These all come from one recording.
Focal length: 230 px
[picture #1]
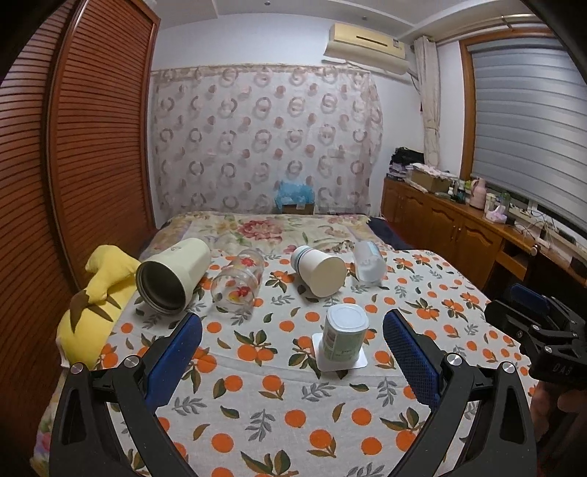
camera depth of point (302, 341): 0.9 ft
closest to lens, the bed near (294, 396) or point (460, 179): the bed near (294, 396)
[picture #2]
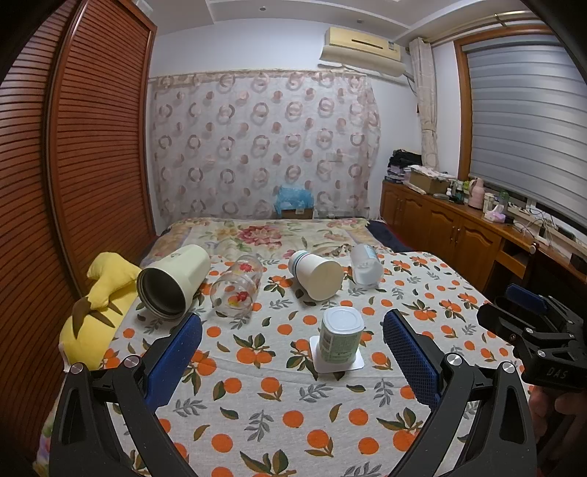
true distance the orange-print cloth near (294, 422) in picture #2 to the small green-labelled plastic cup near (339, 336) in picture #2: 0.3 ft
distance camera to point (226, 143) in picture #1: 6.3 ft
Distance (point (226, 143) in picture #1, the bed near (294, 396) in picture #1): 7.1 ft
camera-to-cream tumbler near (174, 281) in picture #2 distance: 0.9 ft
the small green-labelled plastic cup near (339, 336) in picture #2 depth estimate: 0.7 ft
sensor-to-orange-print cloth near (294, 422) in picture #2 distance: 0.6 ft
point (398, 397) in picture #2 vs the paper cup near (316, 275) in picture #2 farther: the paper cup near (316, 275) in picture #2
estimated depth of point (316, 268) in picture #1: 1.1 ft
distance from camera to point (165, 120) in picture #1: 5.5 ft
